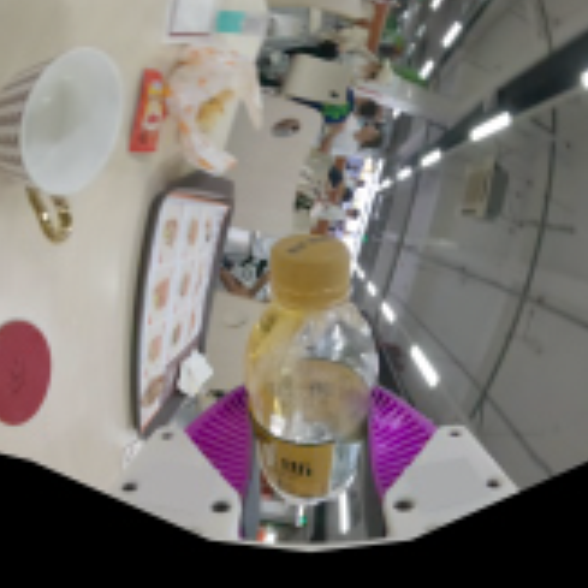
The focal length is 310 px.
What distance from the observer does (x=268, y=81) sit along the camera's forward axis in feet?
7.76

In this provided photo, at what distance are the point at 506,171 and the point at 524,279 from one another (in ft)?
5.05

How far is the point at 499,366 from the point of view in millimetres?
3193

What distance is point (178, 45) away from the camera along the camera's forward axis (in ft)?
0.76

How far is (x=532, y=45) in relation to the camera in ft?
6.87

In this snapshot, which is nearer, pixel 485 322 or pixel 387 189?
pixel 485 322

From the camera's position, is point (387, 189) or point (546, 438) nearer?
point (546, 438)

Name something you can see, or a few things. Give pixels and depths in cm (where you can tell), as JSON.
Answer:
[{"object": "round dark-red coaster", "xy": [19, 369]}, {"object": "worktop", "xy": [52, 279], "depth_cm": 19.6}, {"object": "flat rectangular tray", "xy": [178, 268], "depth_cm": 44.7}, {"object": "small red-and-white packet", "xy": [156, 110], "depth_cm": 25.0}, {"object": "bottle", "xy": [308, 351], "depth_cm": 9.6}, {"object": "white cup", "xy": [59, 124]}]

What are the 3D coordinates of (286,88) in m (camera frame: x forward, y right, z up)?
(1.755, -0.066, 1.342)

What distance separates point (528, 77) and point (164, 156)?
427.2cm

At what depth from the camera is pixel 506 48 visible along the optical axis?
2.69 m

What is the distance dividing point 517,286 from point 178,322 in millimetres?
3945

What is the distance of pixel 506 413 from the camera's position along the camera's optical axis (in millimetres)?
2800

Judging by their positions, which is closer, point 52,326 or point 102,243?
point 52,326

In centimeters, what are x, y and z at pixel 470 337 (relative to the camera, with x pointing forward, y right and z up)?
(398.4, 250.7, -67.2)

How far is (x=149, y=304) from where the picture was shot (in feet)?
1.25

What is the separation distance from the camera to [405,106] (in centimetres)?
542.5

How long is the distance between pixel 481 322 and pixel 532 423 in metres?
1.78
